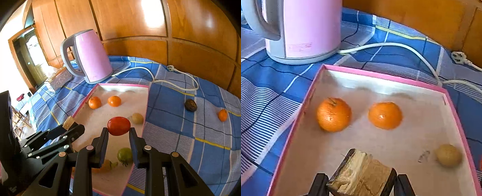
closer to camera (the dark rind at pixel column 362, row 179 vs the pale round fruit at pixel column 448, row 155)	dark rind
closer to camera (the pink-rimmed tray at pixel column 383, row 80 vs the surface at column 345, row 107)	surface at column 345, row 107
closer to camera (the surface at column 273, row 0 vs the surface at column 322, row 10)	surface at column 273, row 0
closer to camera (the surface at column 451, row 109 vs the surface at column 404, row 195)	surface at column 404, row 195
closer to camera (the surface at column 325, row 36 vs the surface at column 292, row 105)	surface at column 292, row 105
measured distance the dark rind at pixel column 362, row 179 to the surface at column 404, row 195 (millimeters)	23
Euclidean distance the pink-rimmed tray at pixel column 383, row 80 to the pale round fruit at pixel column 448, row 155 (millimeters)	140
